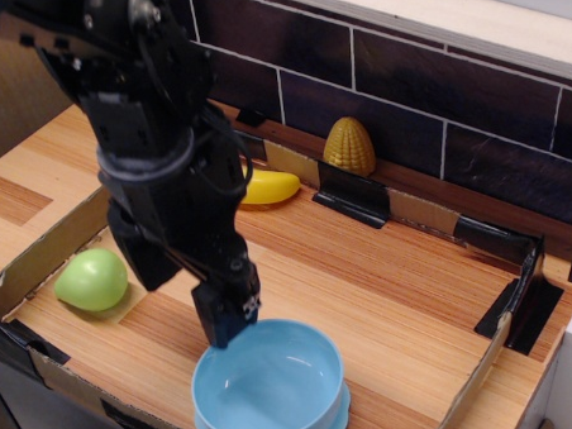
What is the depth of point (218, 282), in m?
0.34
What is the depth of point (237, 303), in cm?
34.1
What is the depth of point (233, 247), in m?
0.34
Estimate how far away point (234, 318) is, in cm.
37.3
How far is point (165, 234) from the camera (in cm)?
33.2
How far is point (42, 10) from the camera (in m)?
0.22
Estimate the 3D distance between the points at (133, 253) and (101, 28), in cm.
16.1
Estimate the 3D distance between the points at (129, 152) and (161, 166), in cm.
1.3
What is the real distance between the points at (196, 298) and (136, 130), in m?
0.09
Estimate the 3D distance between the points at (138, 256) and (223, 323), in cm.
6.7
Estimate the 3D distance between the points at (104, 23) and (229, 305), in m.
0.14
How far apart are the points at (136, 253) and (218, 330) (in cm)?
6.3
